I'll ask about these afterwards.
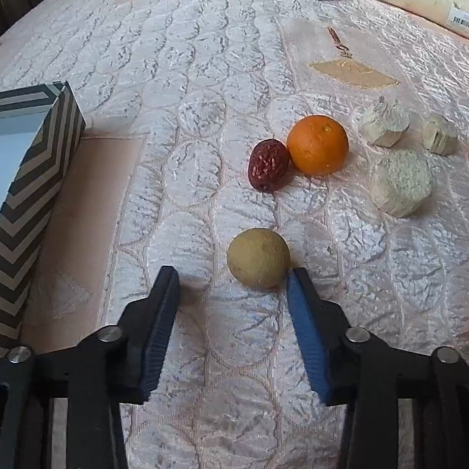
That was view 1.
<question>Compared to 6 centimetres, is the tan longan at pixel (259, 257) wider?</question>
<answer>no</answer>
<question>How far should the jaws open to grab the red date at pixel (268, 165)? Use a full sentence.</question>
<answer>A gripper closing on the red date at pixel (268, 165) needs an opening of about 2.1 centimetres.</answer>
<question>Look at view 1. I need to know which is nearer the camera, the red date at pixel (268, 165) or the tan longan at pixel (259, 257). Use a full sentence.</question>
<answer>Of the two, the red date at pixel (268, 165) and the tan longan at pixel (259, 257), the one nearest the camera is the tan longan.</answer>
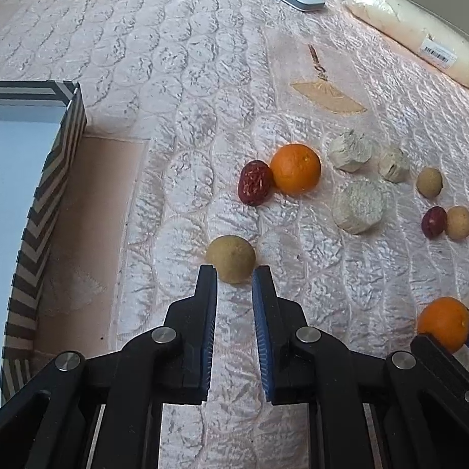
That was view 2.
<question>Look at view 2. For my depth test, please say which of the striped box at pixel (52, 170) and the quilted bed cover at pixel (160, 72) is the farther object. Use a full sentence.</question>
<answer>Comparing the quilted bed cover at pixel (160, 72) and the striped box at pixel (52, 170), the more distant object is the quilted bed cover.</answer>
